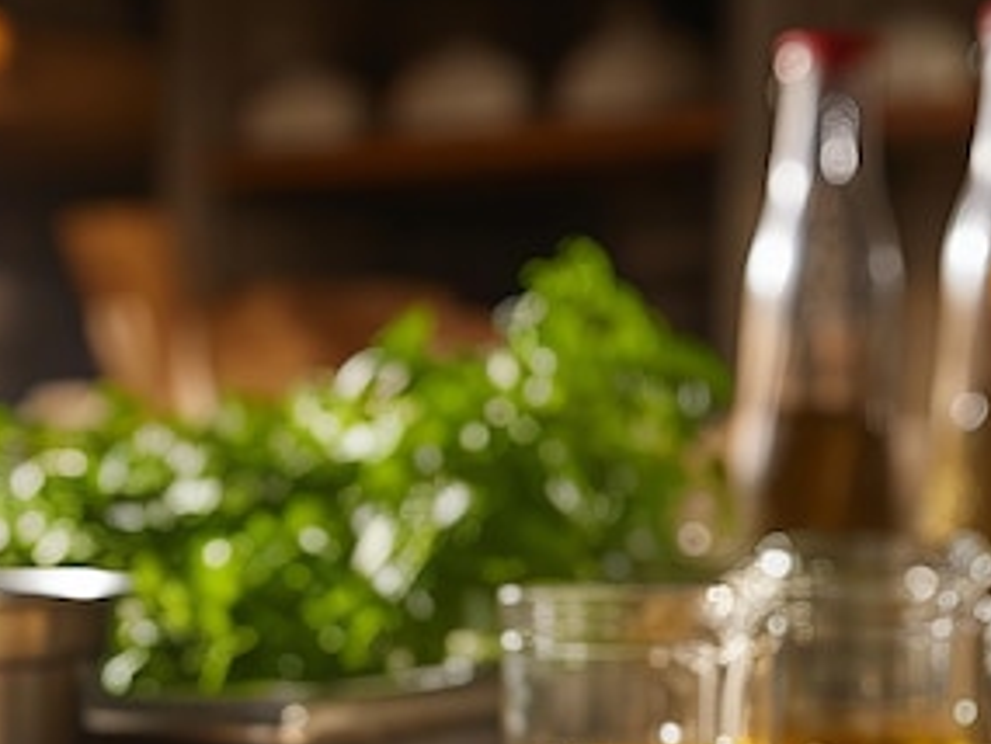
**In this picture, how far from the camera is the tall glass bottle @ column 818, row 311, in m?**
1.27m

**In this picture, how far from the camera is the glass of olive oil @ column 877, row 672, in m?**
1.08m

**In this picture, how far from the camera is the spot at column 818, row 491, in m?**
1.27m

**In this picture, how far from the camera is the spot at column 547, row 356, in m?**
1.31m

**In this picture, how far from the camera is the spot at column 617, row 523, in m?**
1.28m

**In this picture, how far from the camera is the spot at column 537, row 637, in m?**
1.03m

